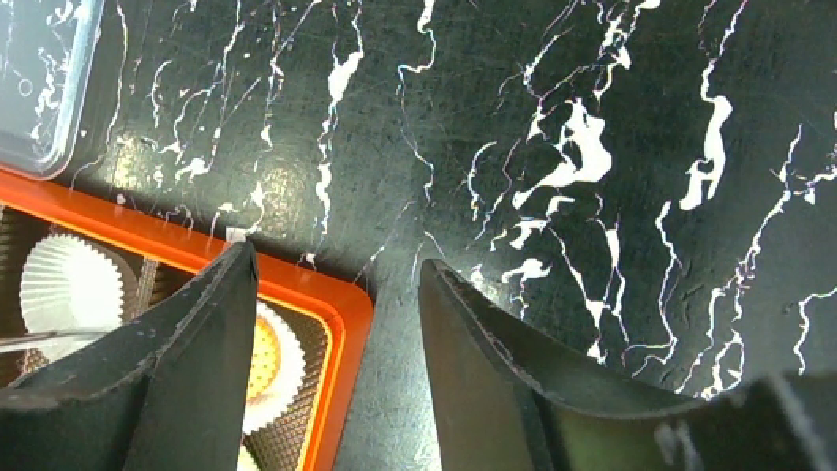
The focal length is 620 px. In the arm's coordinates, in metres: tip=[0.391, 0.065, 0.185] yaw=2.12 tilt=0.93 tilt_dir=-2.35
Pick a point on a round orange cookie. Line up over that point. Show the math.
Round orange cookie: pixel (262, 373)
Where the gripper would land: (437, 235)
Error right in the picture: about -0.083 m
Error up in the picture: about -0.068 m
Picture right, in the arm's axes = (cos(yaw), sin(yaw)) = (cos(2.12), sin(2.12)) = (-0.522, 0.853)
Picture up, in the arm's axes = (-sin(yaw), cos(yaw)) = (-0.853, -0.522)
Move = error right * picture right + error up * picture up = -0.083 * (-0.522, 0.853) + (-0.068) * (-0.853, -0.522) = (0.101, -0.035) m
Target = tip + move = (0.391, 0.065) + (0.101, -0.035) = (0.492, 0.030) m
Distance to move = sqrt(0.101^2 + (-0.035)^2) = 0.107 m
Already lined up (within 0.02 m)? 0.107 >= 0.02, so no
